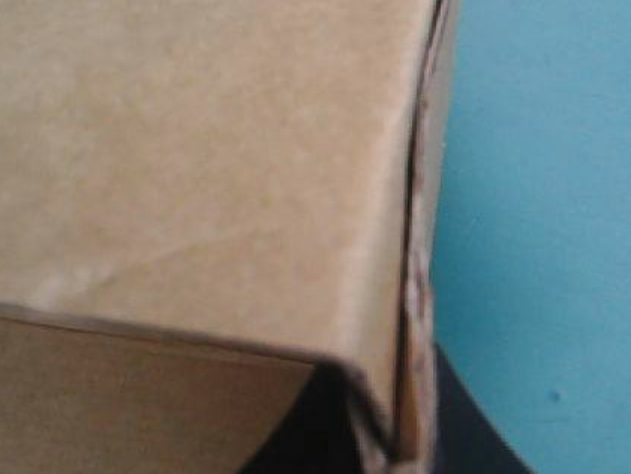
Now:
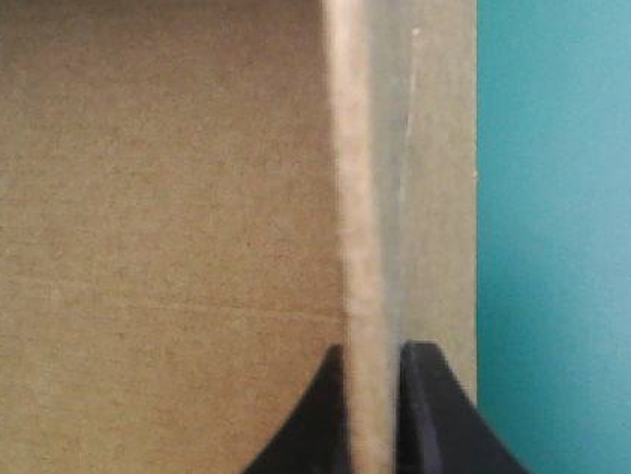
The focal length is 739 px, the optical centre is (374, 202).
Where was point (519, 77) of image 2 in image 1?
out of view
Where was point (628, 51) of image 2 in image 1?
out of view
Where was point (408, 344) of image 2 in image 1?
moved
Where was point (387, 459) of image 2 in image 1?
moved
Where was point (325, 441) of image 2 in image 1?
on the gripper
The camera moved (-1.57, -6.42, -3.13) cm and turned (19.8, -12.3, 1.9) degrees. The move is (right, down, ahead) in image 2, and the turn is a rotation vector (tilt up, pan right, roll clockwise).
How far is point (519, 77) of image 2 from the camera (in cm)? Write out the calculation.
Match in image 1: out of view, so can't triangulate
Estimated depth ≈ 35.9 cm
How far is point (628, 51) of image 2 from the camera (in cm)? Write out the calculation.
Match in image 1: out of view, so can't triangulate
Estimated depth ≈ 34.6 cm
